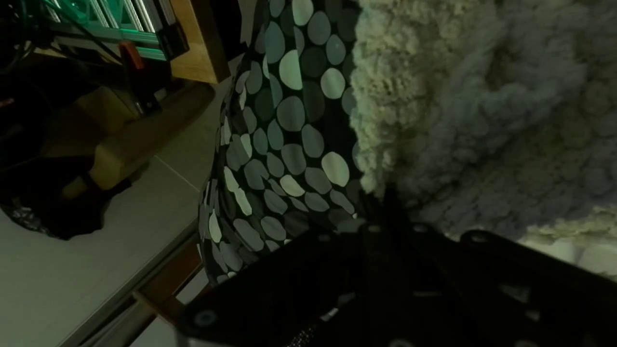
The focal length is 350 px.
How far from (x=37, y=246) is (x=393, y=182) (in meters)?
2.032

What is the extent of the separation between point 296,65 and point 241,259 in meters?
0.543

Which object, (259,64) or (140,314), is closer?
(259,64)

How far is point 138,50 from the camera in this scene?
48.8 cm

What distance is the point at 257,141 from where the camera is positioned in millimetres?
497

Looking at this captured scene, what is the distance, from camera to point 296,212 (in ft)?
1.756

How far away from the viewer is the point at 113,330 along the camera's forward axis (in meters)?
1.595

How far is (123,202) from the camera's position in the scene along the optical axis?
77.48 inches

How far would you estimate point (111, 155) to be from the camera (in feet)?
4.585

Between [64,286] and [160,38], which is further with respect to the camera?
[64,286]

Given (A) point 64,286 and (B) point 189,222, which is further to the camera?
(B) point 189,222

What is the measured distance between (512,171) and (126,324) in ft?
6.159

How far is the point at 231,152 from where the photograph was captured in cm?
56.6

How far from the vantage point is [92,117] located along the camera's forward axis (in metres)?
1.672

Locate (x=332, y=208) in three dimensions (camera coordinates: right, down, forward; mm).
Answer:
(29, 45, 473)

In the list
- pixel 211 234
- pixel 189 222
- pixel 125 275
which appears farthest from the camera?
pixel 189 222

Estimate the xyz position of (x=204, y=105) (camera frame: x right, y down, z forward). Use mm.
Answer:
(-513, -338, 1708)

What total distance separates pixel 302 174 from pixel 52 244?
1773 mm

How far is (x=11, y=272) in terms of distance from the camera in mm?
1573

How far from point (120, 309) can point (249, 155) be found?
1542 millimetres

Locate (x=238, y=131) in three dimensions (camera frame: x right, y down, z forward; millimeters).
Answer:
(-107, -64, 521)

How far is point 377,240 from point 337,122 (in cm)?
27.6

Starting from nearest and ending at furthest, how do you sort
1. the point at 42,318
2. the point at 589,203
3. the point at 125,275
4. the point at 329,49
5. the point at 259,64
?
the point at 589,203, the point at 329,49, the point at 259,64, the point at 42,318, the point at 125,275
